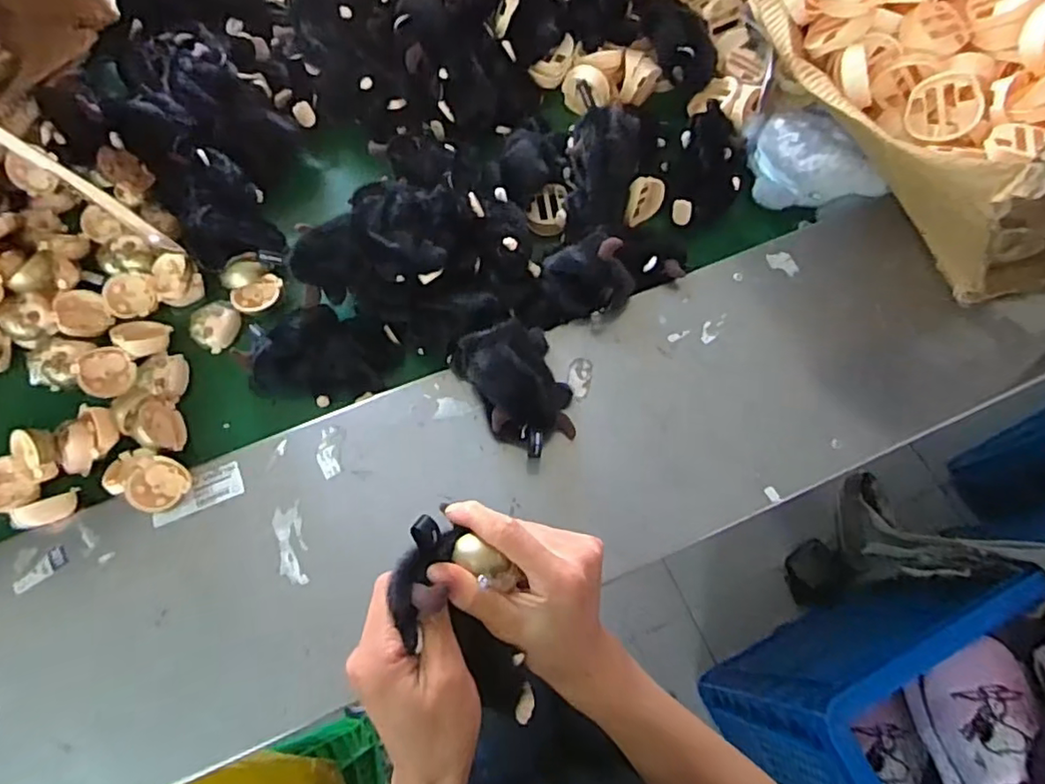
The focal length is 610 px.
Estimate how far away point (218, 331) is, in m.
0.608
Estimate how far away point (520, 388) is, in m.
0.536
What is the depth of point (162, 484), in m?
0.521
